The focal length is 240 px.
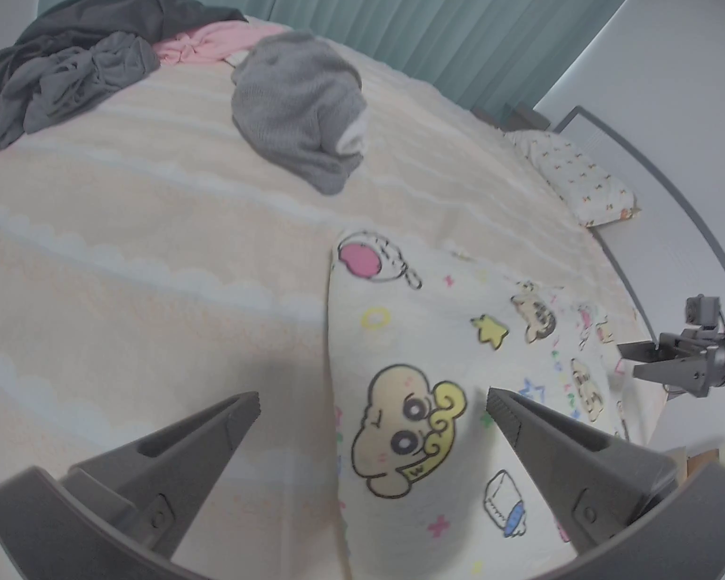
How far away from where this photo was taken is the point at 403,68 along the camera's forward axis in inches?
40.23

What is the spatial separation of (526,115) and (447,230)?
66.05 inches

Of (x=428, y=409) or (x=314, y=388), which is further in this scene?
(x=314, y=388)

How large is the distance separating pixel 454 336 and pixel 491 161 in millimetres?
546

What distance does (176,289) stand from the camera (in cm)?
10.6

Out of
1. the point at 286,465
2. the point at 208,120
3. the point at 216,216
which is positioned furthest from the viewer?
the point at 208,120

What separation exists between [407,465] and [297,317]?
8.6 centimetres

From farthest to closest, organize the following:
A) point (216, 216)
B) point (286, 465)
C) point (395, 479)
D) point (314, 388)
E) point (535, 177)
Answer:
1. point (535, 177)
2. point (216, 216)
3. point (314, 388)
4. point (286, 465)
5. point (395, 479)

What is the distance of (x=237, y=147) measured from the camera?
0.173 meters

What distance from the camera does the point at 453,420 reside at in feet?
0.267

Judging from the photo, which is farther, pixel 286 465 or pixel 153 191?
pixel 153 191

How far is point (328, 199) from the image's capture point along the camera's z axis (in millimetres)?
185

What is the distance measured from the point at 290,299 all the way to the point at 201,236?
65mm

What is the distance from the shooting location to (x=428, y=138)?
378 millimetres

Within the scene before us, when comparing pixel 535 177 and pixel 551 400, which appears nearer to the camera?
pixel 551 400

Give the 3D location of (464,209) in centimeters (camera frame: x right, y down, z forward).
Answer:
(12.1, -9.4, 26.5)

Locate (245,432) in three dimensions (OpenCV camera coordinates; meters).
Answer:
(-0.044, 0.054, 0.080)

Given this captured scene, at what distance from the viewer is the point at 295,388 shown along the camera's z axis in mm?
108

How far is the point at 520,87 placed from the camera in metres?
1.109

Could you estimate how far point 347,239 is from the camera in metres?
0.141

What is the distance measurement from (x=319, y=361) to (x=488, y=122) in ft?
5.663

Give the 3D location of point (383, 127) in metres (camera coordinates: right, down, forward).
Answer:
(0.030, -0.240, 0.316)

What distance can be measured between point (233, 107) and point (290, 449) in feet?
0.856
